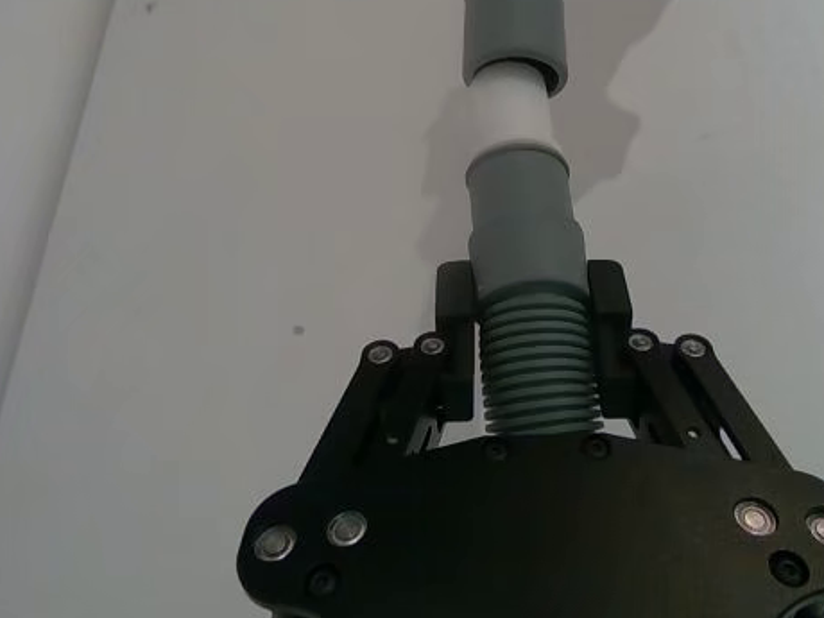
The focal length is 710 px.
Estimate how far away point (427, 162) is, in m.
0.299
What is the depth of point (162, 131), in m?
0.339
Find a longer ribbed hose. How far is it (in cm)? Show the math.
Location: (536, 355)
Endpoints: (483, 368), (592, 359)
Apparent size = √((592 - 483)² + (368 - 359)²) = 109 px
True size ≈ 2.2 cm
Distance = focal length · true size / apparent size = 710 · 2.2 / 109 = 14.3 cm
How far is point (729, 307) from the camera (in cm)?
24.3
